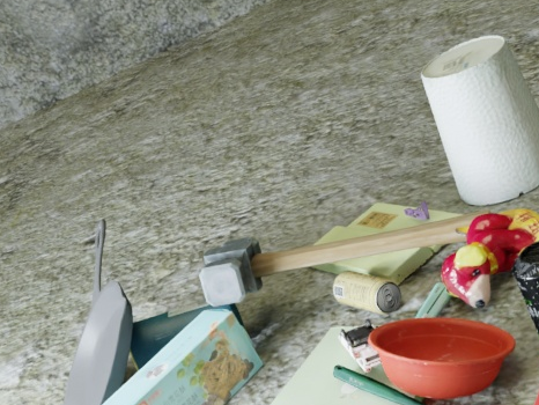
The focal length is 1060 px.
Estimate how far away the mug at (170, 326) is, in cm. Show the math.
Opposite edges: (130, 352), (238, 307)
Real span ≈ 13.3 cm
Span in the image = √((238 - 130)² + (352 - 307)²) = 117 px
Depth = focal length · real span / span in the image = 1060 · 13.3 / 117 = 120.5 cm
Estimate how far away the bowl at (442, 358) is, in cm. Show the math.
Opposite edges: (369, 342), (515, 342)
Real span ≈ 13.0 cm
Span in the image = 515 - 369 = 146 px
Depth = focal length · real span / span in the image = 1060 · 13.0 / 146 = 94.4 cm
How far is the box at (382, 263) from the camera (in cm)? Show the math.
Opposite edges: (314, 267), (459, 214)
Real span ≈ 18.4 cm
Span in the image = √((459 - 314)² + (267 - 214)²) = 154 px
Depth = focal length · real span / span in the image = 1060 · 18.4 / 154 = 126.6 cm
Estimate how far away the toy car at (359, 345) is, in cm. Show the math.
Opposite edges: (355, 326), (364, 372)
Real span ≈ 4.6 cm
Span in the image = √((364 - 355)² + (372 - 326)²) = 47 px
Depth = focal length · real span / span in the image = 1060 · 4.6 / 47 = 103.7 cm
